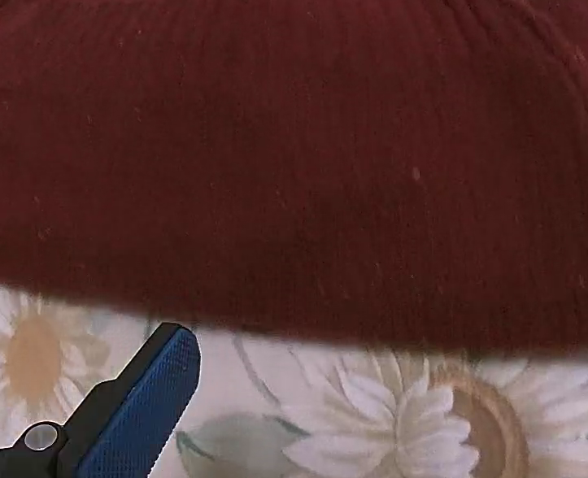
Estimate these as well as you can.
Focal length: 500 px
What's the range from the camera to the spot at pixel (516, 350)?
17.3 cm.
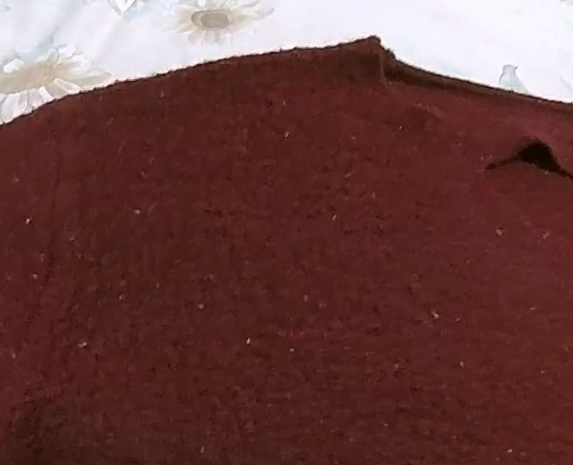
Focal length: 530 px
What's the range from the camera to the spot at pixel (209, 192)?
21.5 cm.
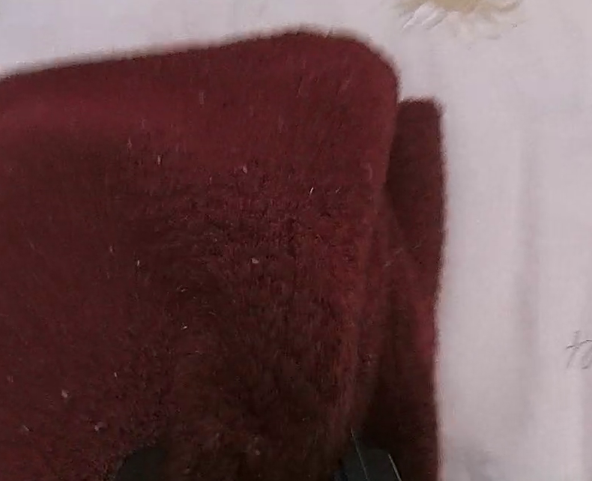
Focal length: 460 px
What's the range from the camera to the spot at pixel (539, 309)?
18.3 cm.
